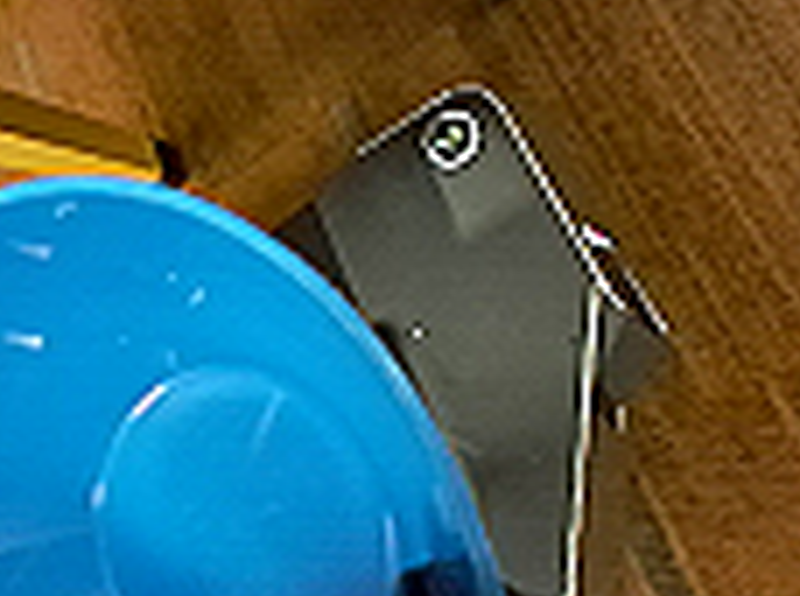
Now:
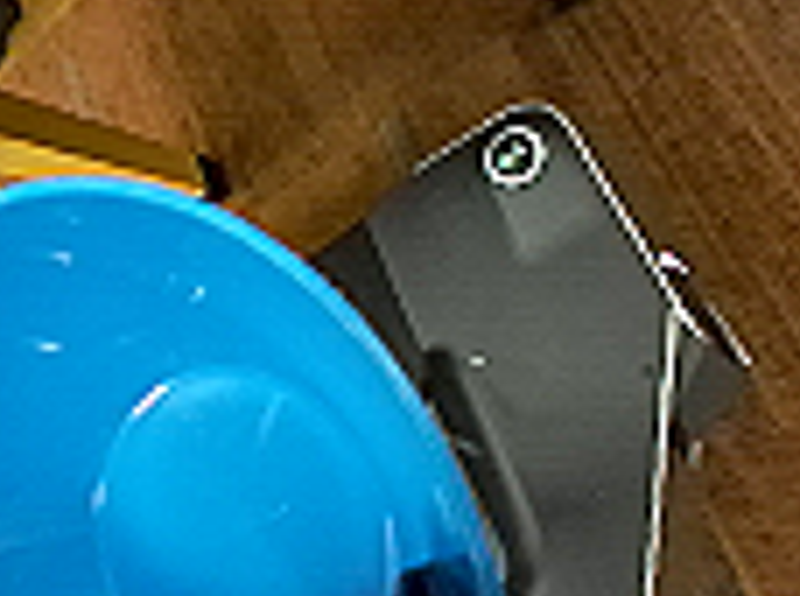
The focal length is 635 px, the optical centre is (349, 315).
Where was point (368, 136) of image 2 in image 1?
[319, 120]
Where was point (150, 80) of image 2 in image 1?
[105, 64]
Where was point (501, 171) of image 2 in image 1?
[439, 154]
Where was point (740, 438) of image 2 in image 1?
[666, 404]
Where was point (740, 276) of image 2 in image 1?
[667, 255]
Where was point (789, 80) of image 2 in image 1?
[711, 68]
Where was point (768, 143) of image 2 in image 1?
[693, 128]
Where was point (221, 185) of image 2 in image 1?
[177, 170]
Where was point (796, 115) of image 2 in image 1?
[717, 101]
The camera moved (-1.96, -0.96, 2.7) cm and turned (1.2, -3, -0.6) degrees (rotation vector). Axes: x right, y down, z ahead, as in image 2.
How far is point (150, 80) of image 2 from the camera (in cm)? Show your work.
Match in image 1: (105, 64)
Lens distortion: small
Without the rotation = (105, 64) rotated by (-1.2, 3, 0.6) degrees = (147, 81)
Shift in x = 147 − 150 = -3 px, too small to triangulate
Depth by eye ≈ 125.8 cm
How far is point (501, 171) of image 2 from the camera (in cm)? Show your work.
Match in image 1: (439, 154)
Lens distortion: small
Without the rotation = (439, 154) rotated by (-1.2, 3, 0.6) degrees = (474, 168)
Shift in x = 474 − 501 = -27 px
Pixels from centre = 474 − 349 = 125 px
Depth = (focal length × move right − pixels from centre × move ahead) ÷ shift = (635 × (-1.96) − 125 × 2.7) ÷ (-27) = (-1244.6 − 337.5) ÷ (-27) = -1582.1 ÷ (-27) = 58.6 cm
